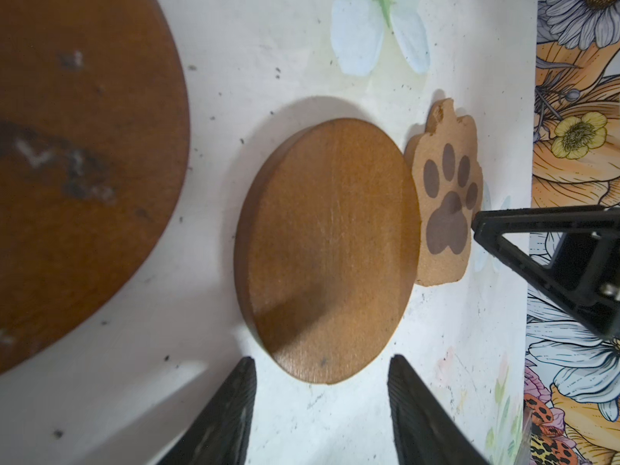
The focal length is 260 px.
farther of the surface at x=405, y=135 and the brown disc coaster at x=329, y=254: surface at x=405, y=135
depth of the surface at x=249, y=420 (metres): 0.088
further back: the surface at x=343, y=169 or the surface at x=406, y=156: surface at x=406, y=156
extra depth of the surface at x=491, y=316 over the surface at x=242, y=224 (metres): 0.199
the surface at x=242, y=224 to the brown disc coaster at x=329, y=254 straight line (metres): 0.037
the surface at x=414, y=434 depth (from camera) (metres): 0.073
